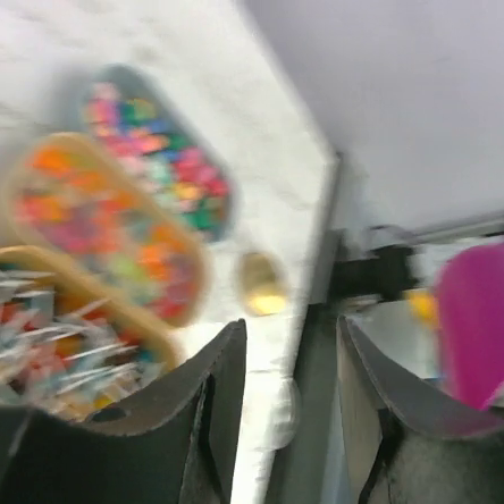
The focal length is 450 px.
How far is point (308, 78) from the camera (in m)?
0.82
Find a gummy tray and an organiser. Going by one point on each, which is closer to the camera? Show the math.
Gummy tray: at (156, 147), depth ≈ 42.7 cm
Organiser: at (69, 201), depth ≈ 34.6 cm
Compare the depths: 34.6 < 42.7
Closer: organiser
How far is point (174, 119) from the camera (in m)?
0.46
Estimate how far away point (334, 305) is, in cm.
72.8
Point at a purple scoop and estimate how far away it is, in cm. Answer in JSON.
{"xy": [490, 284], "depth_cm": 20.6}
